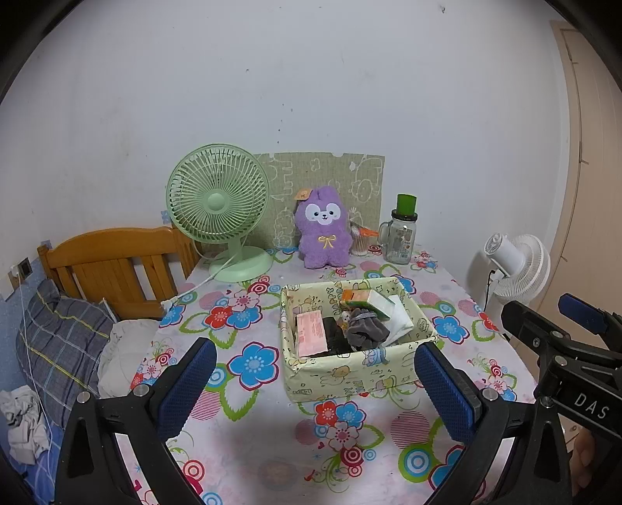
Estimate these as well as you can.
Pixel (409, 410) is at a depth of 0.27 m.
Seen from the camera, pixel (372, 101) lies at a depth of 0.53 m.
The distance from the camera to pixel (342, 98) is 0.53 m.
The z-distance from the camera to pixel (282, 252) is 0.71 m.
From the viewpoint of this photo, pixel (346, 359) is 0.25 m away.
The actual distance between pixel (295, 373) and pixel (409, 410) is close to 0.18 m.
